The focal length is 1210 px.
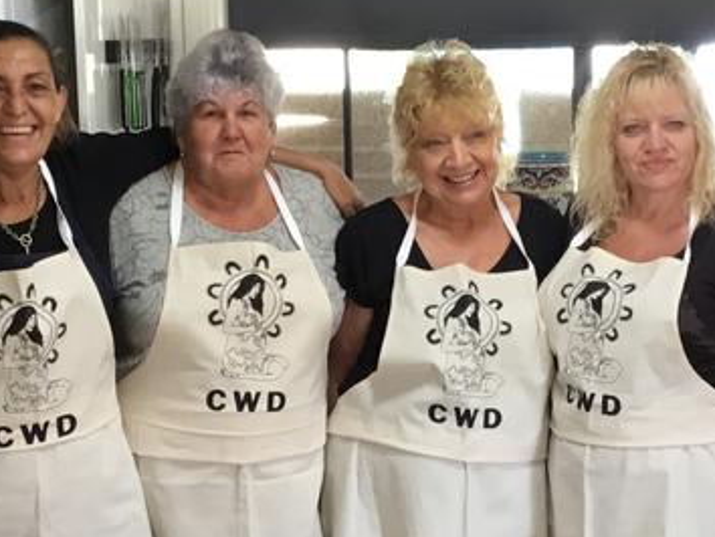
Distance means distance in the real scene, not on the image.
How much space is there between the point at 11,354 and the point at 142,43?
785 mm

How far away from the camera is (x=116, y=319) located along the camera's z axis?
166 cm

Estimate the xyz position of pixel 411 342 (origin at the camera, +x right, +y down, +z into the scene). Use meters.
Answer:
(0.07, 0.10, 1.69)

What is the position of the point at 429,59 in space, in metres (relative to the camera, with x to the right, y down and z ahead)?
(0.10, -0.30, 1.75)

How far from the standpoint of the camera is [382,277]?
1.73m

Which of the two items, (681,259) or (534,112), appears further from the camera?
(534,112)

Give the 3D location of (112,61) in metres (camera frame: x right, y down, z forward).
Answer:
(-0.40, -0.34, 1.99)

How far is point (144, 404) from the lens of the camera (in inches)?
65.6

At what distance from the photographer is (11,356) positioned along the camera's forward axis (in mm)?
1505

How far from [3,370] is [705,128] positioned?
3.20ft

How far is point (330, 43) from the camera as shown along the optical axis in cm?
225

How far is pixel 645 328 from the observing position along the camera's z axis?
5.31 ft

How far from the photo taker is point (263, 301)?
1661mm

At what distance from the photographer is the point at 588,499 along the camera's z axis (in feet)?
5.47

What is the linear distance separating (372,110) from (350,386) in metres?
0.67

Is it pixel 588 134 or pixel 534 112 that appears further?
pixel 534 112

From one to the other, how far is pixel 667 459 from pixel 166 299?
2.29 ft

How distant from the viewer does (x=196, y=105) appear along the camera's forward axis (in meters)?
1.66

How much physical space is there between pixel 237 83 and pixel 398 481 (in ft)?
1.96

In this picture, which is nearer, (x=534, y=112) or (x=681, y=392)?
(x=681, y=392)

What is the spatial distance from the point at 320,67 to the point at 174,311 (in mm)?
764
